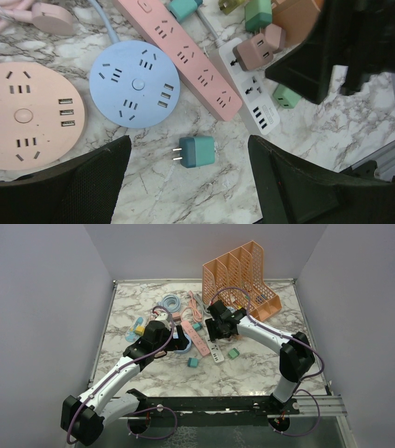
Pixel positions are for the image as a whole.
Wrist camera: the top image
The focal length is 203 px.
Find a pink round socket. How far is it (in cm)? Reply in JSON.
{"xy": [32, 112], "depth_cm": 20.2}
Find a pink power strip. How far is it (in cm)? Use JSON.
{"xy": [186, 56], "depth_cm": 27.4}
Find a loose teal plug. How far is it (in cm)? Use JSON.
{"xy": [198, 152], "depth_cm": 28.1}
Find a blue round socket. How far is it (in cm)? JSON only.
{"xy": [134, 84], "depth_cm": 24.4}
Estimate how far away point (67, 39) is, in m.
0.241
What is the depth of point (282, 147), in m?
0.384
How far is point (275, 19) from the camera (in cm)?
35.8
